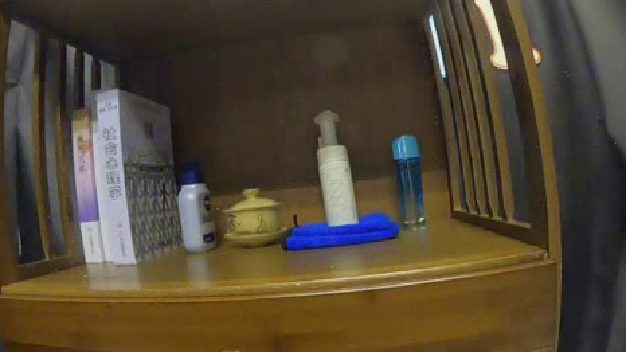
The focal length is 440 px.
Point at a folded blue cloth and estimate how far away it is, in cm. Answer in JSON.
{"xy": [341, 233], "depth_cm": 52.3}
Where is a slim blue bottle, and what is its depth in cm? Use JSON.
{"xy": [409, 183], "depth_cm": 58.4}
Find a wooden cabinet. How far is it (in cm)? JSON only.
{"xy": [286, 328], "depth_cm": 33.5}
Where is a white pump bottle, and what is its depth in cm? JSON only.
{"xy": [339, 173], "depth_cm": 60.2}
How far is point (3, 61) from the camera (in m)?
0.40
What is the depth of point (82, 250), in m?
0.55
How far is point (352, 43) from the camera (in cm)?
67.5
